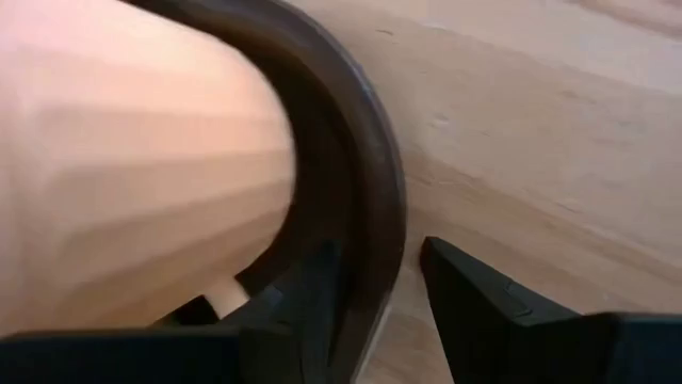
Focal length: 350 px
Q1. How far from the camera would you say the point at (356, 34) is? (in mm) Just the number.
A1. 107

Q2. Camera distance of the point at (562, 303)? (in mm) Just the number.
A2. 95

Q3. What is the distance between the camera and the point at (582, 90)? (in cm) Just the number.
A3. 8.6

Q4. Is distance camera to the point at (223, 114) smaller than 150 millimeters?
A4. Yes.

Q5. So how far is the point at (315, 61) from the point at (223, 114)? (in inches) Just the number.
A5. 1.3

